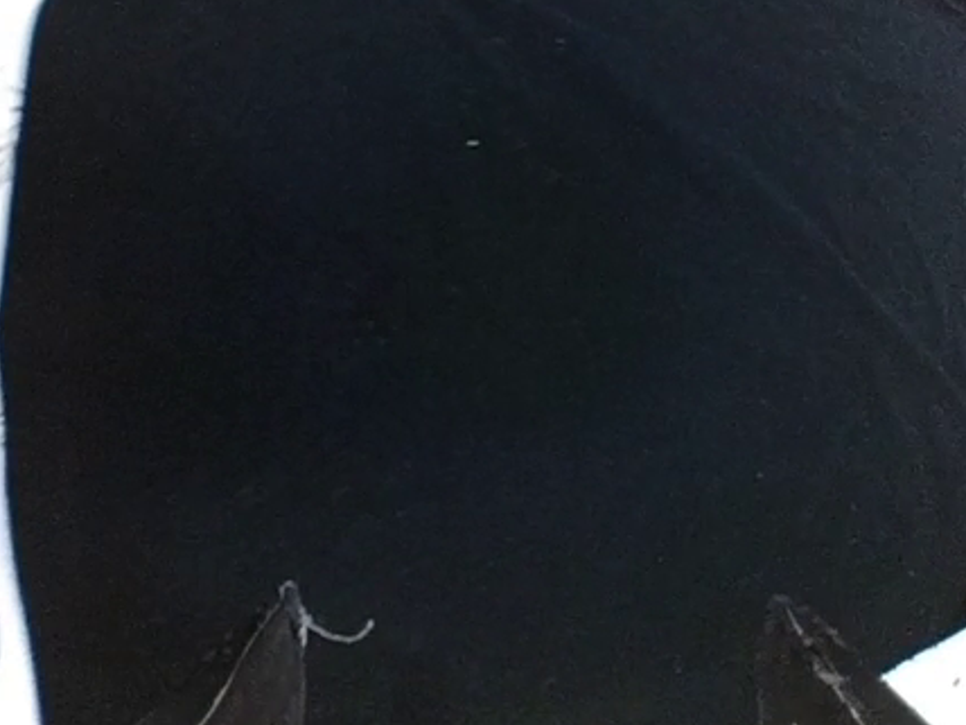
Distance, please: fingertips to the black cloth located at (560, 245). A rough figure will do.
19 cm
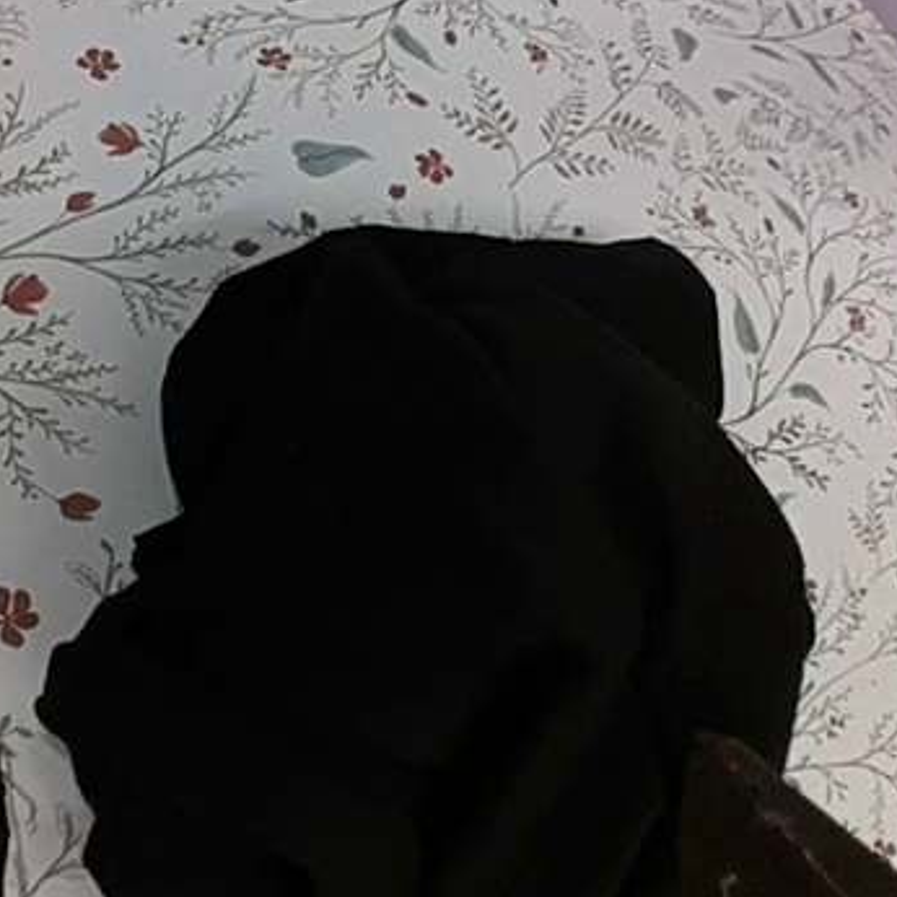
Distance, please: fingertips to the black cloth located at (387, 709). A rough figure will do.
9 cm
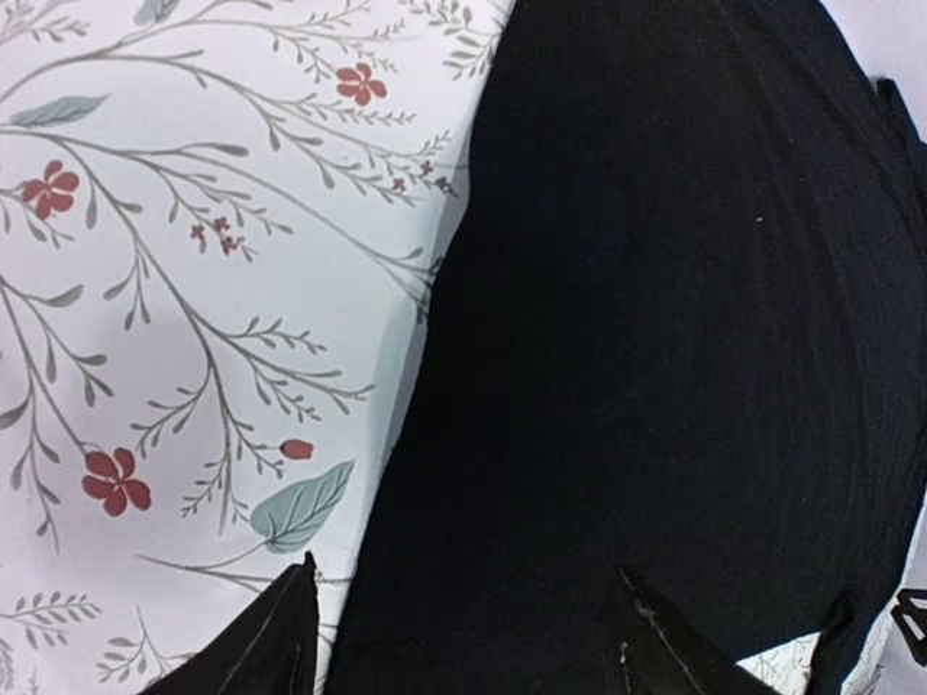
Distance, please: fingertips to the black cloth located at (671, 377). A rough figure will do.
12 cm
